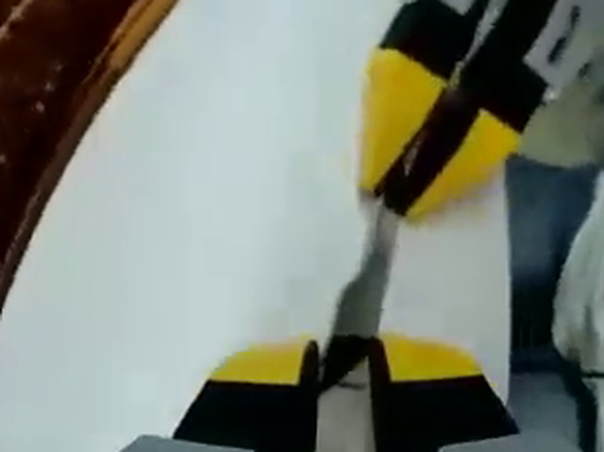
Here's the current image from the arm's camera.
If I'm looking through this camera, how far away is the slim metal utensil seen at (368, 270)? 14.5 cm
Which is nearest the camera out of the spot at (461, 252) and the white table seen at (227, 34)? The spot at (461, 252)
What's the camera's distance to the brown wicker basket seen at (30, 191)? 13.6 cm
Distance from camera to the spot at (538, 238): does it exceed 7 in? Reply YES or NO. YES
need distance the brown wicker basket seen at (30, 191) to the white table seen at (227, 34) 11.4 cm
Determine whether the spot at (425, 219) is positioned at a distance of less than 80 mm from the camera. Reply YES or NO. NO
